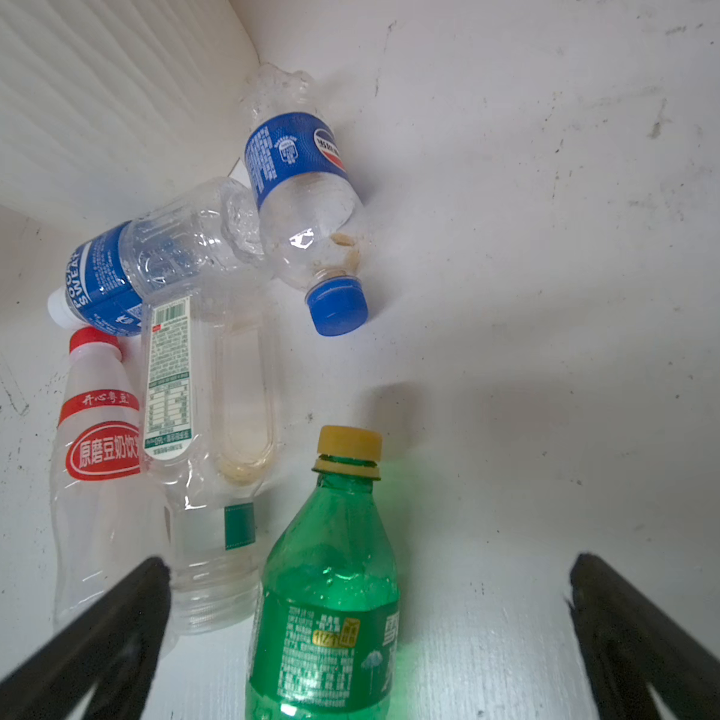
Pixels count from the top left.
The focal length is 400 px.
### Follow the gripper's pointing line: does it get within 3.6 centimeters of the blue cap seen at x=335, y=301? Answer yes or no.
yes

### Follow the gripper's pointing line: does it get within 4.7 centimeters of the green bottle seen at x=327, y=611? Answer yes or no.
no

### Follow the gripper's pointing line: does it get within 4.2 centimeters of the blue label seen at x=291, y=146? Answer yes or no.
no

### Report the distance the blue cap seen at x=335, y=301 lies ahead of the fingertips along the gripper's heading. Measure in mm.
137 millimeters

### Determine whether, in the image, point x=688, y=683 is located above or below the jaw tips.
below

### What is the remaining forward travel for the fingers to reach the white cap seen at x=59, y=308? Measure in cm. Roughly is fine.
20 centimeters

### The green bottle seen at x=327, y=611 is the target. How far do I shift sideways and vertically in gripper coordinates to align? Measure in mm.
left by 15 millimeters; down by 59 millimeters

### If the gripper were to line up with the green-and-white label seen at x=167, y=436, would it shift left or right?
left

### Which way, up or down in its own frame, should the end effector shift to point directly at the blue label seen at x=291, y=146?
up

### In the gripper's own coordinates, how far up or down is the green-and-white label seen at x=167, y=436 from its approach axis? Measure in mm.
down by 39 millimeters

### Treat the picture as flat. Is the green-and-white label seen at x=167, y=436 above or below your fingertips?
above

